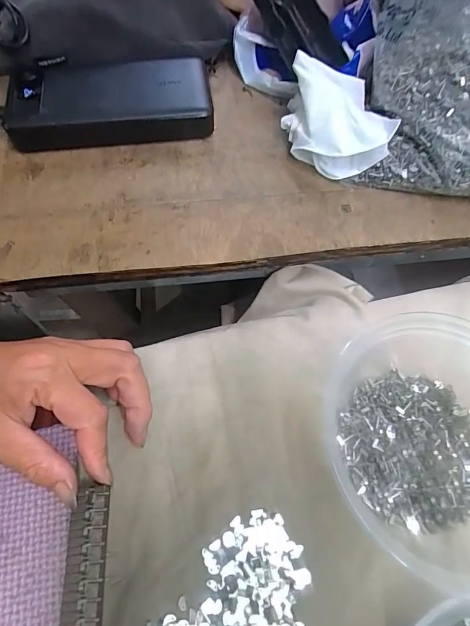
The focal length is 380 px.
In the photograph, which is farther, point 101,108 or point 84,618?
point 101,108

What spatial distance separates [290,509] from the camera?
0.22 m

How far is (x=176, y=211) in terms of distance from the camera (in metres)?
0.28

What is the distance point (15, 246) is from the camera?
0.26 metres

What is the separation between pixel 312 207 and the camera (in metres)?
0.28

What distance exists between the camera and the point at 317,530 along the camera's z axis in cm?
21.7

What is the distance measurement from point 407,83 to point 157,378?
26.6cm

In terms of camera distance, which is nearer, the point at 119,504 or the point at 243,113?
the point at 119,504

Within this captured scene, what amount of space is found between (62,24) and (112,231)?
181 millimetres

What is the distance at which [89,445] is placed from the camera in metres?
0.21

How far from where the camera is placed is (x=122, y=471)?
22.6cm

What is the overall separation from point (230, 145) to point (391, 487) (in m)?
0.27

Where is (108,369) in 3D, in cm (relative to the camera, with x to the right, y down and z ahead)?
(-7.1, 3.2, 21.5)

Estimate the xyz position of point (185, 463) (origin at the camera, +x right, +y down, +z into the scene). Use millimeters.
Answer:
(-29, 90, 228)

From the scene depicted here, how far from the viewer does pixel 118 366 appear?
21.5 cm

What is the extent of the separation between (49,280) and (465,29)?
314 mm

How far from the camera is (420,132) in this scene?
0.26m

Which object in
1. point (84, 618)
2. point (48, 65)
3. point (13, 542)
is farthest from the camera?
point (48, 65)

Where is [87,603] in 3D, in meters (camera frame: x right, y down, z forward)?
(-0.073, 0.144, 0.191)

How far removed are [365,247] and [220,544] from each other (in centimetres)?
20.8

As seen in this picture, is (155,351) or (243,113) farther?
(243,113)

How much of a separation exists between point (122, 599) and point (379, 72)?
373 millimetres

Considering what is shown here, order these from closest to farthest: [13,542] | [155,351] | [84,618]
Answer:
[84,618], [13,542], [155,351]
